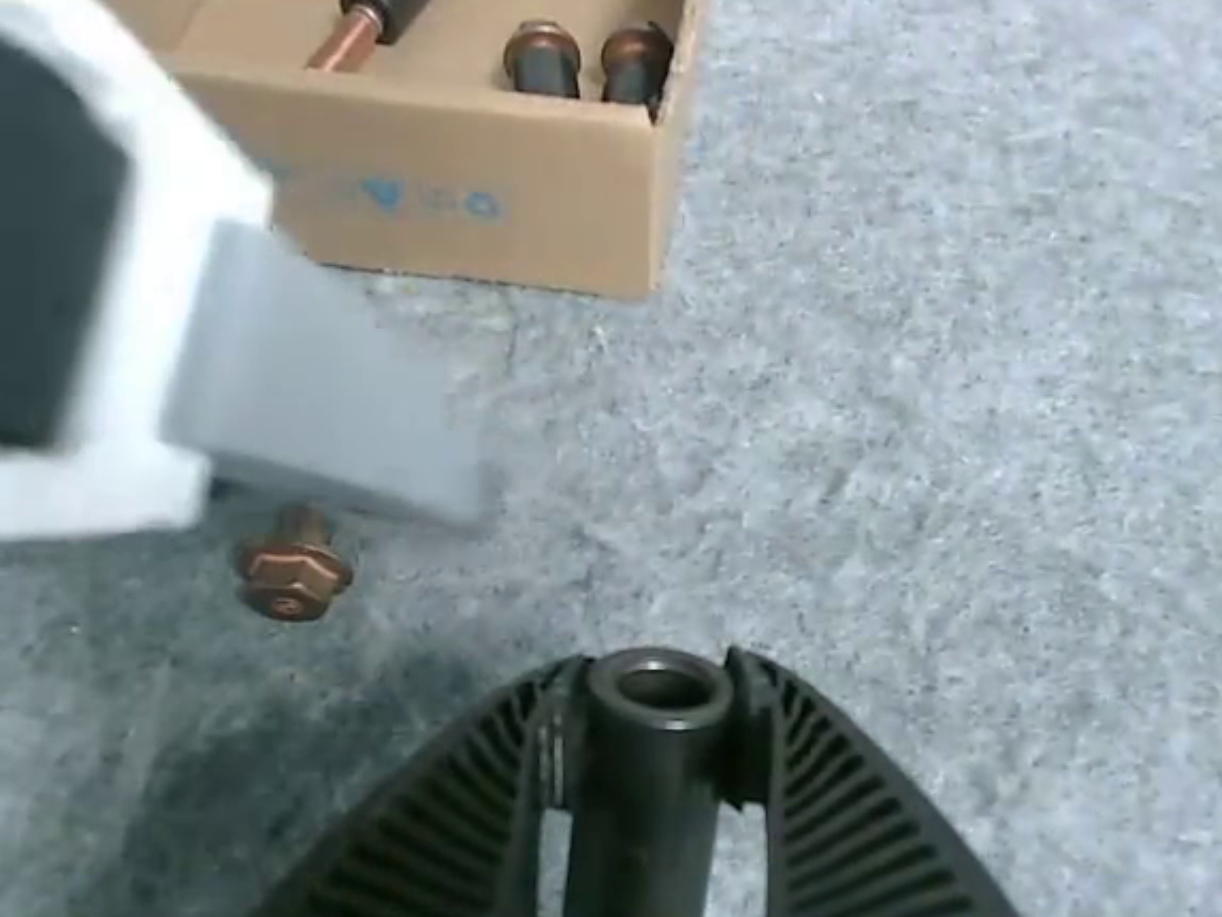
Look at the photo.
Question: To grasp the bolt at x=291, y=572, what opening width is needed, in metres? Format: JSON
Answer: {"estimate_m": 0.019}

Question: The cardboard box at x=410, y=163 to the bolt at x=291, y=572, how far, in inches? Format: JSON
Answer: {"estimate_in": 3.6}

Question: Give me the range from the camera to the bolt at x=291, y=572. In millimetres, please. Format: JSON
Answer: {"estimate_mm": 178}

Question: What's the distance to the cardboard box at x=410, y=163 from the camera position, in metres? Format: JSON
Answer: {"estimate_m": 0.205}

